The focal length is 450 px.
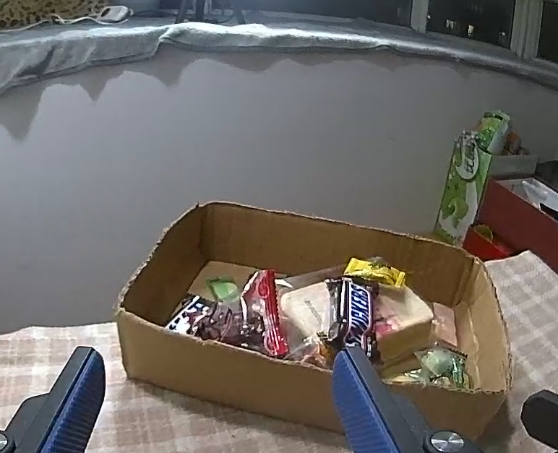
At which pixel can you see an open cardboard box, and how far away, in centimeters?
(229, 370), 25.2 centimeters

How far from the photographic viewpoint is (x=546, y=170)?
1.012 m

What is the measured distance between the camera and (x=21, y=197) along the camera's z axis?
2.093 ft

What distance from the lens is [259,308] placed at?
0.870 feet

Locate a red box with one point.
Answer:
(544, 230)

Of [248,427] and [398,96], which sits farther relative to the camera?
[398,96]

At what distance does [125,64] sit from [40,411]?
2.092 ft

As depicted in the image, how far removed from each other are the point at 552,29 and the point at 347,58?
1.789m

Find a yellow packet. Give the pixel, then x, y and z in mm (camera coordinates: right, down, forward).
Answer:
[376, 272], at (76, 34, 337)

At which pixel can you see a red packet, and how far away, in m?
[267, 310], 0.265 m

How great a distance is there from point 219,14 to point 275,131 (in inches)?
12.00

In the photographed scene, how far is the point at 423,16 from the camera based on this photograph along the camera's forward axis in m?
1.597

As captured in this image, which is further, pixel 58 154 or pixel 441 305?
pixel 58 154

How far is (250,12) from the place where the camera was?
1.361 m

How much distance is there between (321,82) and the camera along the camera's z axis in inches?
29.84

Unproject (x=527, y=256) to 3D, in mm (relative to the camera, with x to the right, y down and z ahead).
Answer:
(307, 34, 486)

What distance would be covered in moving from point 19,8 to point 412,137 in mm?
1075

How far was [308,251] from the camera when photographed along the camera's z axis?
39.7 cm

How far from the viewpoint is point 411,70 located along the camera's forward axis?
32.21 inches

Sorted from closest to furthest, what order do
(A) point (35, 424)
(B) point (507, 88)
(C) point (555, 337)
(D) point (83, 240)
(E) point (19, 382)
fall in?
(A) point (35, 424) < (E) point (19, 382) < (C) point (555, 337) < (D) point (83, 240) < (B) point (507, 88)

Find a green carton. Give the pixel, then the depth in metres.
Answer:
[470,177], 0.926 metres

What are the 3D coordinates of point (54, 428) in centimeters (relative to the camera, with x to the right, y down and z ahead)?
(-4.3, 4.0, 7.3)
